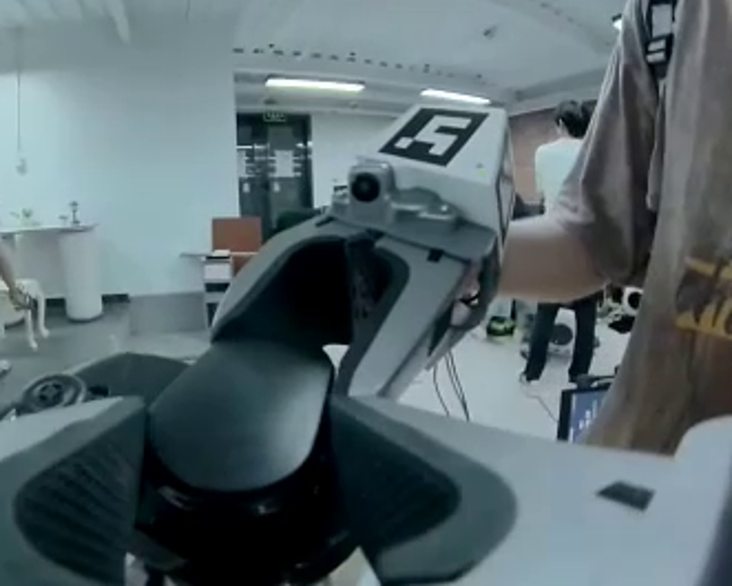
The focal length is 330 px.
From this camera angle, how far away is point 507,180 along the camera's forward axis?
0.19 m

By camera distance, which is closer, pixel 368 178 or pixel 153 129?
pixel 368 178

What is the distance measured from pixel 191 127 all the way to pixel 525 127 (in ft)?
17.44

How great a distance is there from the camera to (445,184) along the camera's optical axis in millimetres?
180

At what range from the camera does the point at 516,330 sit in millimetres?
3149

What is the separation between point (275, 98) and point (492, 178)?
4.70 metres

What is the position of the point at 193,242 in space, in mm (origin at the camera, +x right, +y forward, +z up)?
(-1468, 2592, 424)

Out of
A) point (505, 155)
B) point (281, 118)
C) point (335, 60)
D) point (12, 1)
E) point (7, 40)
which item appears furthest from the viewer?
point (281, 118)

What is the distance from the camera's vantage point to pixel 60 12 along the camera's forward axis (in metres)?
1.28

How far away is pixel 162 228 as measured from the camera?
94.91 inches

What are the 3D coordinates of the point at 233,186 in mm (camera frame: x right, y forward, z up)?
(-1132, 2677, 941)

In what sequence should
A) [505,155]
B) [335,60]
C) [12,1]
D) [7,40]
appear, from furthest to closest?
1. [335,60]
2. [7,40]
3. [12,1]
4. [505,155]

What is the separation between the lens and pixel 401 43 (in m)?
3.27

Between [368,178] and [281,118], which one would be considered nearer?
[368,178]

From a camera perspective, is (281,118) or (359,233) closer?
(359,233)

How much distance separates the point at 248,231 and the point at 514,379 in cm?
230.5

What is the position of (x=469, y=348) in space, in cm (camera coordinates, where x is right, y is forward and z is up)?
(83.6, 283.7, -44.2)

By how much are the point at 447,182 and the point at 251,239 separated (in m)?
2.72

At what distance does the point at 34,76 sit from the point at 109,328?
7.601 feet

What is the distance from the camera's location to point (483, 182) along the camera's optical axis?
166mm

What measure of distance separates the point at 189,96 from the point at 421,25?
2436 mm

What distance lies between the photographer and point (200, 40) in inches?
85.21

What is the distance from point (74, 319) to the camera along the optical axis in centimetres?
191.1
